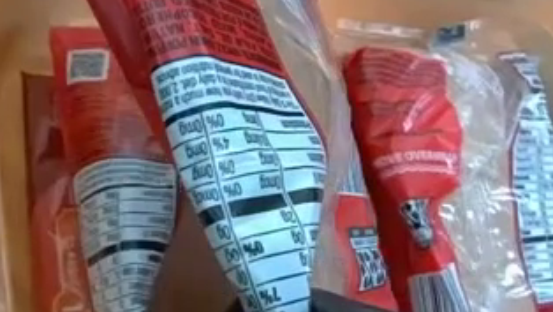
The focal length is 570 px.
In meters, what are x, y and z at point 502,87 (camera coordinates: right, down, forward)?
(0.088, -0.026, 0.236)

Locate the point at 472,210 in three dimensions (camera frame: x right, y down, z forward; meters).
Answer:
(0.070, 0.020, 0.210)

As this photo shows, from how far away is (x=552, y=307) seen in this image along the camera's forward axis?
22.8cm

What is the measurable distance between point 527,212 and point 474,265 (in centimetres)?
4.2

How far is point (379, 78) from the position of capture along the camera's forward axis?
0.649 feet

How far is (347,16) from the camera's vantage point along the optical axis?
0.248 metres

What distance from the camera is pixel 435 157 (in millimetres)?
199

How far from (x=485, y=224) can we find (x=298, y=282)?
0.477ft

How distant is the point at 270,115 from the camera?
0.101m

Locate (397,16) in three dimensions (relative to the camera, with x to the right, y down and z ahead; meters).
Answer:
(0.051, -0.059, 0.259)

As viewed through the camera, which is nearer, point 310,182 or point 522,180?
point 310,182

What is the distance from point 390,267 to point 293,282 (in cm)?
10.8

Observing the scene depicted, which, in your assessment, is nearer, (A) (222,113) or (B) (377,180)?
(A) (222,113)

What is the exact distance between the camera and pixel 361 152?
0.193 m

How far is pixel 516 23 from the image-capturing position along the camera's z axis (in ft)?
0.923

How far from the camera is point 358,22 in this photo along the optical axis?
25.0 centimetres

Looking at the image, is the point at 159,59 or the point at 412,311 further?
the point at 412,311

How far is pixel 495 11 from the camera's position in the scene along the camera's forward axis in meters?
0.278

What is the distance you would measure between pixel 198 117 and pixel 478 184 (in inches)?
5.84
